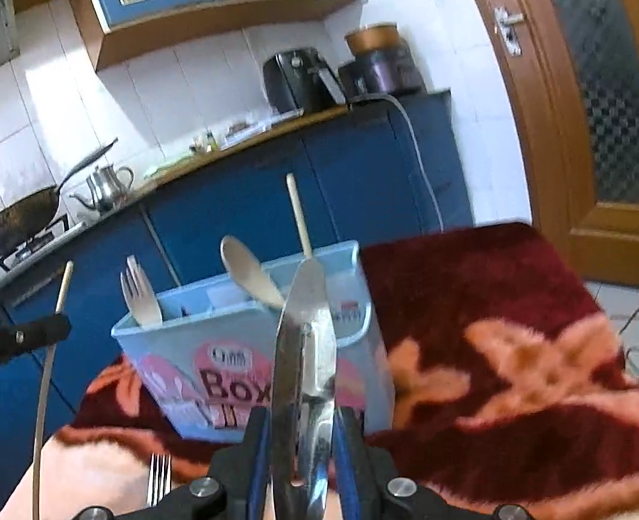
1. How much distance separates the camera from pixel (164, 435), in centimetres? Digits only.
28.2
2. Work out how far pixel (170, 261) is from the camera's viewpoint. Report lengths in centimetres. Digits only.
79.4
3. Which one is deeper in the image, pixel (193, 309) or pixel (609, 363)?
pixel (193, 309)
4. Okay, pixel (157, 219) versus pixel (110, 158): which one's closer to the camera?
pixel (157, 219)
5. Please estimate how far pixel (170, 261) lies from pixel (249, 118). Report lengths in centimetres. Digits only.
84.7
6. the depth at pixel (249, 118), in centimetres? Digits only.
141.0
